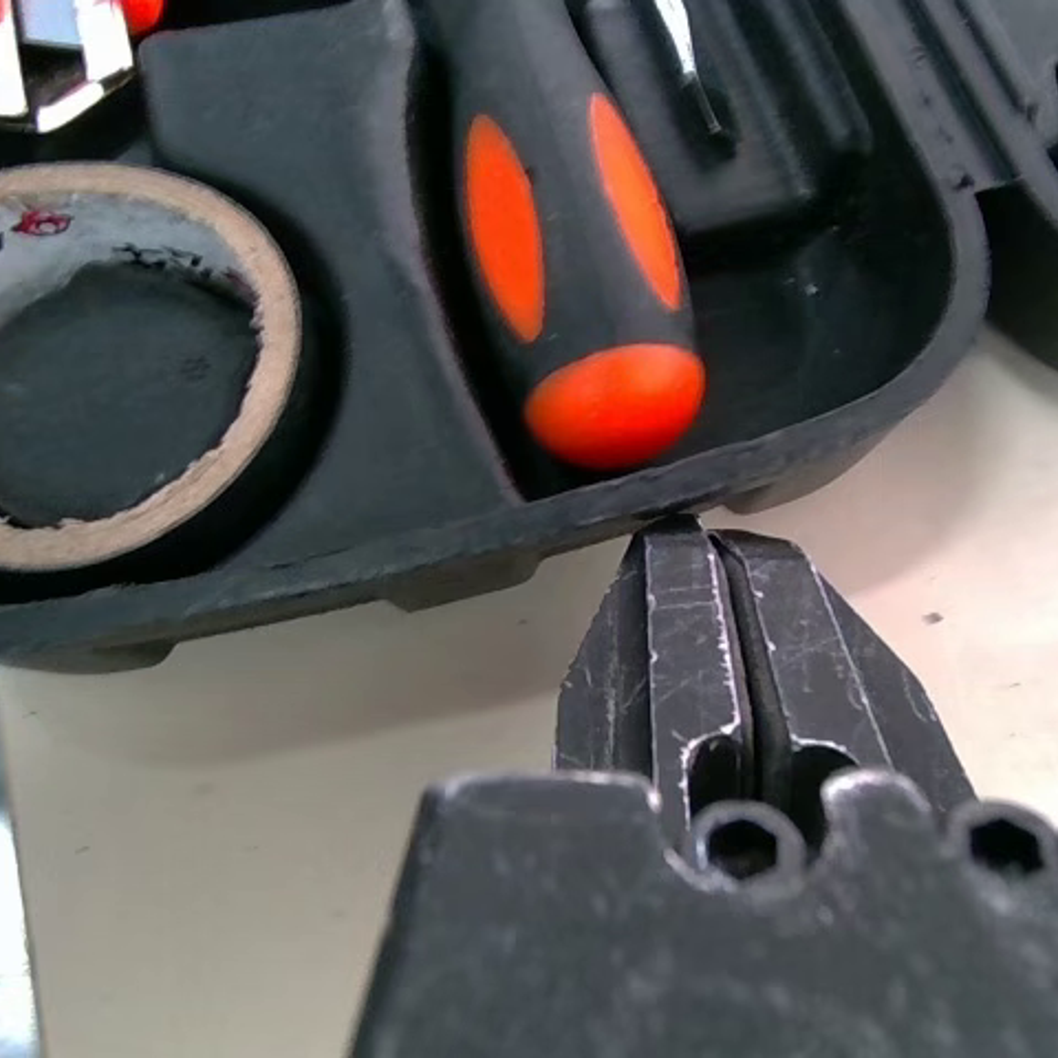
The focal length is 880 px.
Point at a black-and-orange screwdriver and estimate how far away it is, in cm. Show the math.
Location: (571, 243)
Edge pixels: (467, 252), (660, 197)
Size in pixels = √((660 − 467)² + (252 − 197)²) = 201 px
Physical size ≈ 2.5 cm
Distance = focal length × physical size / size in pixels = 880 × 2.5 / 201 = 10.9 cm
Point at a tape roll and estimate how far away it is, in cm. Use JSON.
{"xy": [31, 225], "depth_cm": 10.8}
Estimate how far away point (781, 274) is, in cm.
13.3
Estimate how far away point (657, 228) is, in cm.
10.9
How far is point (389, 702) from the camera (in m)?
0.11
